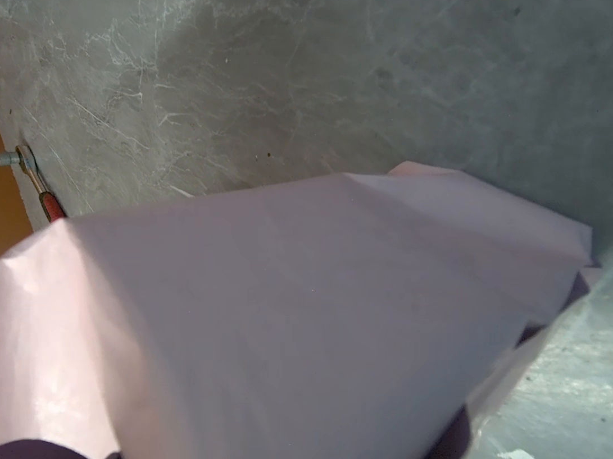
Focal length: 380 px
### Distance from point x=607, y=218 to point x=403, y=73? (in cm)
Around 8.2 centimeters, point to point.

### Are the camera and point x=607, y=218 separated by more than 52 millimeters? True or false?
True

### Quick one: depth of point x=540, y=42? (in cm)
Roughly 12.8 centimeters from the viewpoint.

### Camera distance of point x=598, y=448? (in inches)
The depth is 5.5 inches.

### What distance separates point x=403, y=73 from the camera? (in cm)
It's 15.5 centimeters away.

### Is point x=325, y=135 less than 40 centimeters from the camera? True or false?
True

